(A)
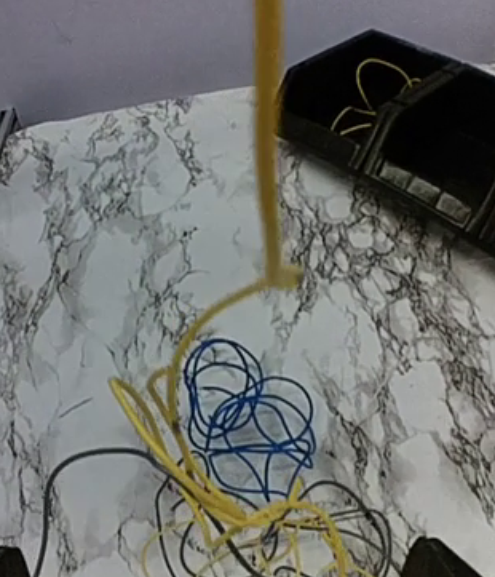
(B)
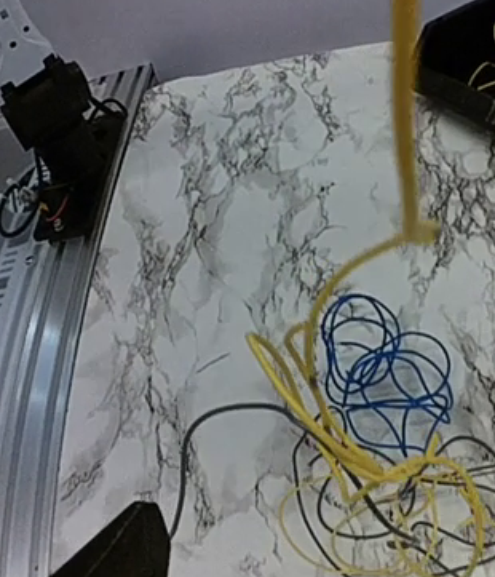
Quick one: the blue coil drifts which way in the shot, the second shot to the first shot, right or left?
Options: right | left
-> left
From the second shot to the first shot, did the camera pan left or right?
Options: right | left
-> right
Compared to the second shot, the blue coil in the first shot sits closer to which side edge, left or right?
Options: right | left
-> left
